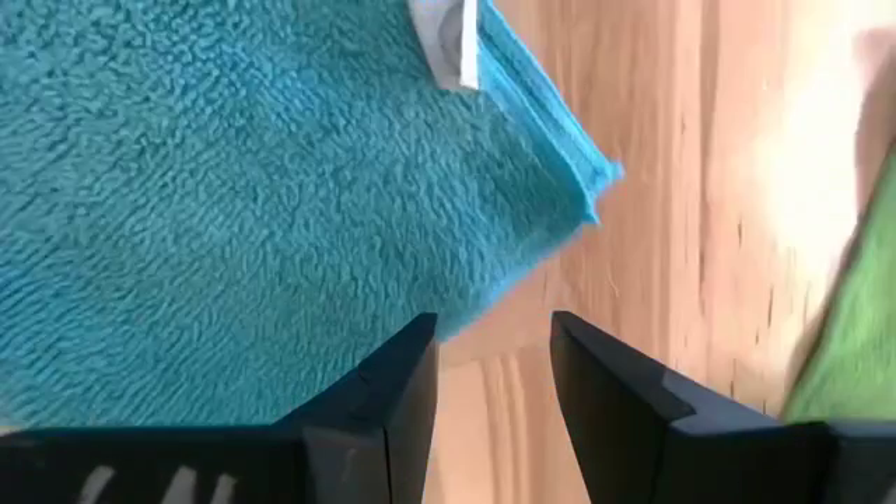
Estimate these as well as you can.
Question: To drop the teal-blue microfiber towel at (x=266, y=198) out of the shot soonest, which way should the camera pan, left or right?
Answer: Right

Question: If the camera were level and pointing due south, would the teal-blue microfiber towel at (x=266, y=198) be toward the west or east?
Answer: East

